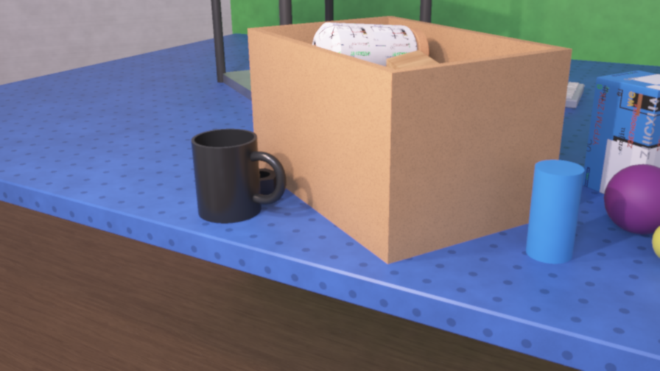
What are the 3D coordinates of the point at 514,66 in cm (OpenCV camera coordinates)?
(16.2, -10.5, 56.8)

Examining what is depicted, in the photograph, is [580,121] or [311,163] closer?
[311,163]

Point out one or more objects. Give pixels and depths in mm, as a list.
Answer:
- box (622, 126): 674 mm
- cylinder (554, 210): 549 mm
- ball (634, 199): 586 mm
- mug (231, 175): 636 mm

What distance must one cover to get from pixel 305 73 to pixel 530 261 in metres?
0.28

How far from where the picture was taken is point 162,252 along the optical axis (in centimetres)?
232.4

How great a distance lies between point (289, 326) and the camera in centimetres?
188.0

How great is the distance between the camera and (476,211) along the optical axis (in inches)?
23.76

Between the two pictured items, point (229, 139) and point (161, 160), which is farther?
point (161, 160)

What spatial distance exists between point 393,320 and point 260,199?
132.8 centimetres

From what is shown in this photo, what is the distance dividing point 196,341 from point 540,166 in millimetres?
1450

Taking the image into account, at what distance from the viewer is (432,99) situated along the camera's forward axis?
53.6 centimetres

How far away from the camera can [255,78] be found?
2.491ft

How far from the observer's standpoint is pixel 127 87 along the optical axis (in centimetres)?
123.4

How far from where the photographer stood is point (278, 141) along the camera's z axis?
0.73 m

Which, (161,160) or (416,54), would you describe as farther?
(161,160)

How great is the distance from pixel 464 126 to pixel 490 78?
1.87 inches

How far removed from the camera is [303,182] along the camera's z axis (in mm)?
695

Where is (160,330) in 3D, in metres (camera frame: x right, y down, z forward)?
(-0.489, 0.421, 1.868)
